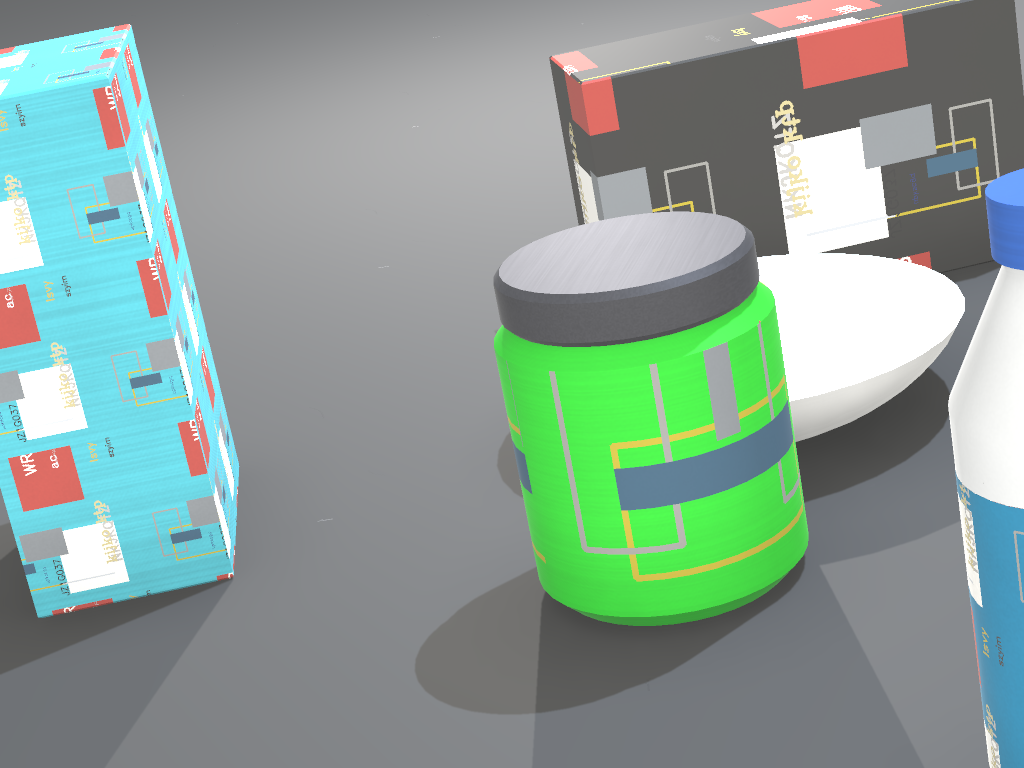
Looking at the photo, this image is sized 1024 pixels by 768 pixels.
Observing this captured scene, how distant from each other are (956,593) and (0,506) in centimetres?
36.4

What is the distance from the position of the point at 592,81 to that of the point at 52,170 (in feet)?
0.75

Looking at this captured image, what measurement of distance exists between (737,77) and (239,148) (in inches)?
21.90

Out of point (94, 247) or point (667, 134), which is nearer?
point (94, 247)

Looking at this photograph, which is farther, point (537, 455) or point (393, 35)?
point (393, 35)

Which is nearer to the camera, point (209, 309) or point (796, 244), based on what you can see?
point (796, 244)

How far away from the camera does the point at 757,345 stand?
54.6 cm

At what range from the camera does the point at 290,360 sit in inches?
33.27

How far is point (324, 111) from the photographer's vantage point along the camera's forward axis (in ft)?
4.31

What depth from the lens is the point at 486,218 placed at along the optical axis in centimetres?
99.8

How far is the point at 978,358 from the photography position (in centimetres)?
40.4

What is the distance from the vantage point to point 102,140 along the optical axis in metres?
0.60

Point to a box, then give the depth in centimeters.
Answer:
(102, 340), 61.8 centimeters

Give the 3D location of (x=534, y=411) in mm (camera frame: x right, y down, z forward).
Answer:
(6, 7, 551)

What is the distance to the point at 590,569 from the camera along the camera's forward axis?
1.837 ft

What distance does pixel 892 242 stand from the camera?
791 millimetres

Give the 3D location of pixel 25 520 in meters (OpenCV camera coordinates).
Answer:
(-0.151, 0.042, 0.634)

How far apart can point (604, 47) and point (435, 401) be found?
159 millimetres
